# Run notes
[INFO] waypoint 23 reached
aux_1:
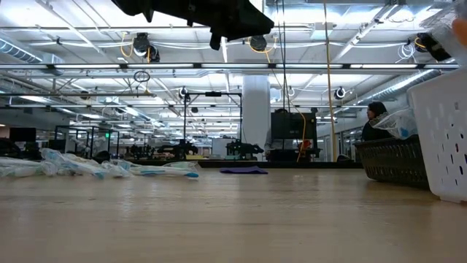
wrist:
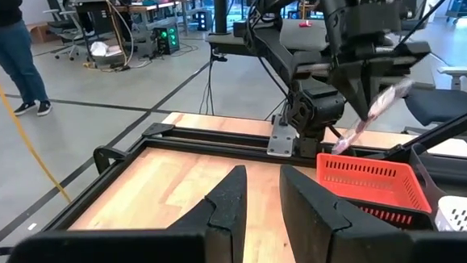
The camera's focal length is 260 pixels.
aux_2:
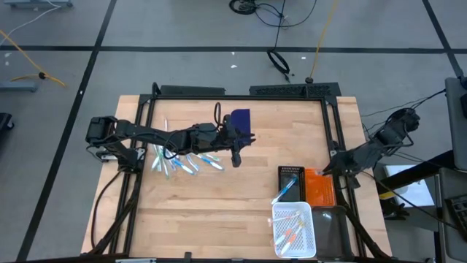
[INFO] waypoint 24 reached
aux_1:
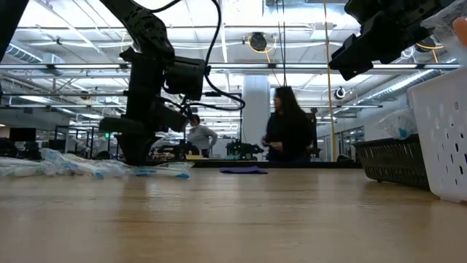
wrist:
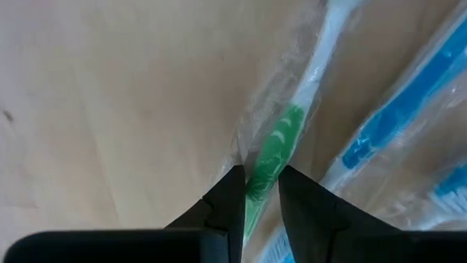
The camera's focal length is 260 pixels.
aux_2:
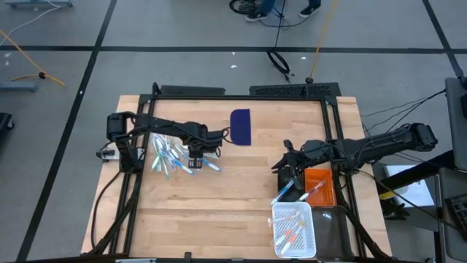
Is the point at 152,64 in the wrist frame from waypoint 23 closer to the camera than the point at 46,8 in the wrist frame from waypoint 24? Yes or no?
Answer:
no
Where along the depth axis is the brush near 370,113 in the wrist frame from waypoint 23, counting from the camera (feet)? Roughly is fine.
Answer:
1
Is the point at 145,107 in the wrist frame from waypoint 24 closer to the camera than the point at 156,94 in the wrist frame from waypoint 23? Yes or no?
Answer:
yes
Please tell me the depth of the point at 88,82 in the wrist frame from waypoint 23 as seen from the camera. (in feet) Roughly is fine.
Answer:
12
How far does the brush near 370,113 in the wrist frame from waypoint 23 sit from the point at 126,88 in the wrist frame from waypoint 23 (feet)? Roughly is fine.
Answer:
11
